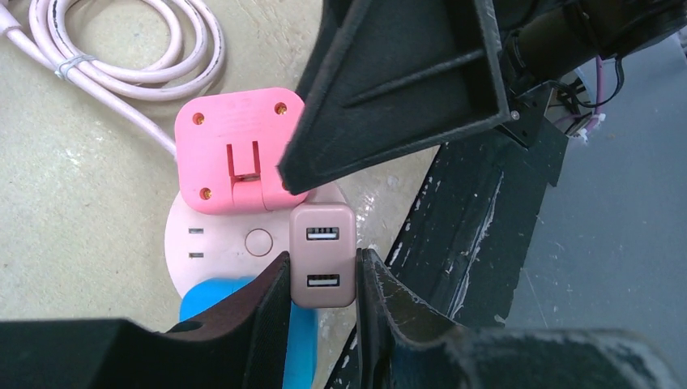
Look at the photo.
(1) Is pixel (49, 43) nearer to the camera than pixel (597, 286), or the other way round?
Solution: That's pixel (49, 43).
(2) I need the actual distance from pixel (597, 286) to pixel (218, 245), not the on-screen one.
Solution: Roughly 13.6 in.
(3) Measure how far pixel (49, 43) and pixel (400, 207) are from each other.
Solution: approx 9.7 in
